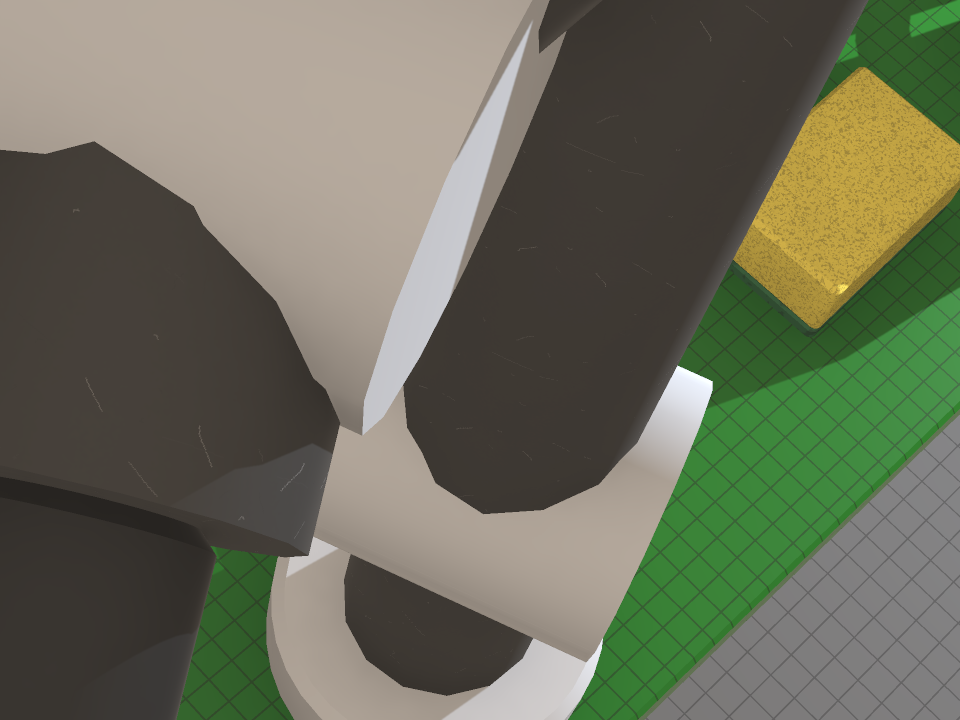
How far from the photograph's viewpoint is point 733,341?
751mm

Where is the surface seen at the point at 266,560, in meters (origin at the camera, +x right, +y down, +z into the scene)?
(-0.074, 0.070, 0.679)

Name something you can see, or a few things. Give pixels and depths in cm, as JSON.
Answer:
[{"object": "sponge", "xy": [846, 201], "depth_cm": 74.5}]

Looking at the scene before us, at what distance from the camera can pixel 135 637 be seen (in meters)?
0.262

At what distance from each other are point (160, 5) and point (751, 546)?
19.45 inches

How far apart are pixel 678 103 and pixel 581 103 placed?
0.020 metres

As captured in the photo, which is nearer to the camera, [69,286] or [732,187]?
[69,286]

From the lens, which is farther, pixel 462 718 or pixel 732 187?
pixel 462 718

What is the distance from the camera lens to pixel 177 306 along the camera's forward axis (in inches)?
10.00

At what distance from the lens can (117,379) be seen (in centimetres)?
25.1

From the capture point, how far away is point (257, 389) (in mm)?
260

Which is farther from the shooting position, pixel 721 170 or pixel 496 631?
pixel 496 631

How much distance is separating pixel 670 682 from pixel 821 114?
0.763 feet

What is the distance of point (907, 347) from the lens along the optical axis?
0.762 m

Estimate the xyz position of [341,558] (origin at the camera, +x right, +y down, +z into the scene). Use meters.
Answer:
(-0.046, 0.066, 0.646)

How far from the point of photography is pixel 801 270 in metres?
0.732

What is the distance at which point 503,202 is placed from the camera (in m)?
0.404

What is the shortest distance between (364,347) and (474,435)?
21.7 cm
